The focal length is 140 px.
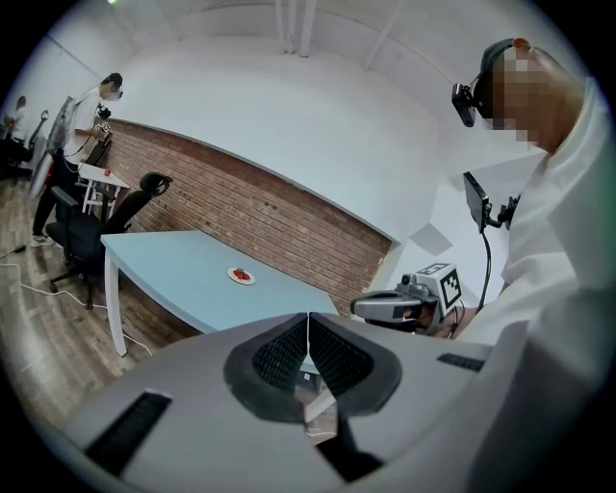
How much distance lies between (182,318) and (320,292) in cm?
93.0

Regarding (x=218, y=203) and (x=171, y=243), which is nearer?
(x=171, y=243)

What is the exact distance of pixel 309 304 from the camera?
82.1 centimetres

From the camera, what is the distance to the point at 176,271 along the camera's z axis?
0.464 m

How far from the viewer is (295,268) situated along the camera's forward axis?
1.167 m

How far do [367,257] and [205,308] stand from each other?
120.4cm

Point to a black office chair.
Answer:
(90,226)

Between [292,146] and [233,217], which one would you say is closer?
[292,146]

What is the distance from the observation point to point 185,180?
1.001 m

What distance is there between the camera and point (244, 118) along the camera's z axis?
0.885m

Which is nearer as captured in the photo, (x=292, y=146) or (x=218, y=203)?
(x=292, y=146)

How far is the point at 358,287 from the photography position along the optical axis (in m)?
1.246

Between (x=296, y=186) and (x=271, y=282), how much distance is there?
75.3cm

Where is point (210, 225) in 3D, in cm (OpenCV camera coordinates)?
(-79.6, -15.2, 106.3)

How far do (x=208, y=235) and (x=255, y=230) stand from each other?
0.404m

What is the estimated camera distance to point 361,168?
1.008 metres

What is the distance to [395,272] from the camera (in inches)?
41.78

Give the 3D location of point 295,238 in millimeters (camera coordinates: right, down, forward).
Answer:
(-97, -47, 1147)

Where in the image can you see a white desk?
(101, 177)
